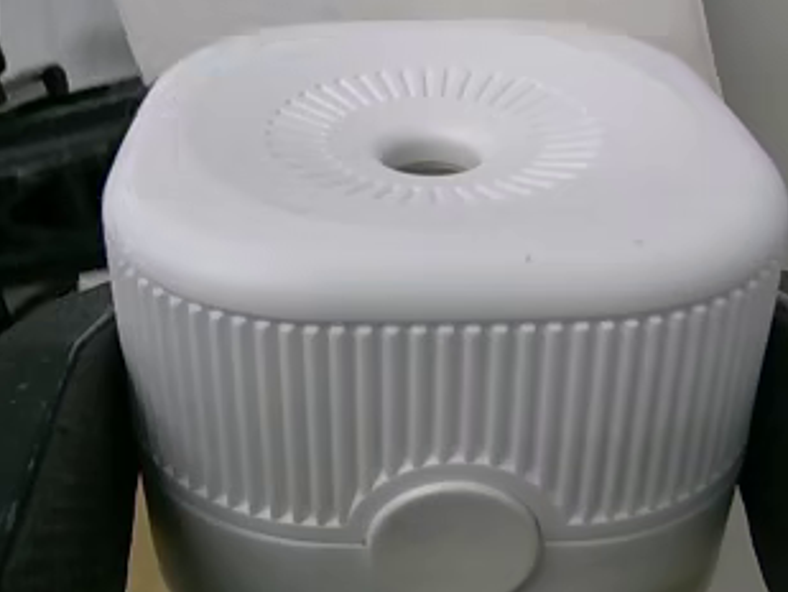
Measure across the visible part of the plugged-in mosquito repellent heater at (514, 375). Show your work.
True span ≈ 4.9 cm
Edge pixels: (131, 375), (756, 375)
Span in the image = 756 - 131 = 625 px
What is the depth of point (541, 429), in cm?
7.0
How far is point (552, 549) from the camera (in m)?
0.075
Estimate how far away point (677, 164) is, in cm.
7.9
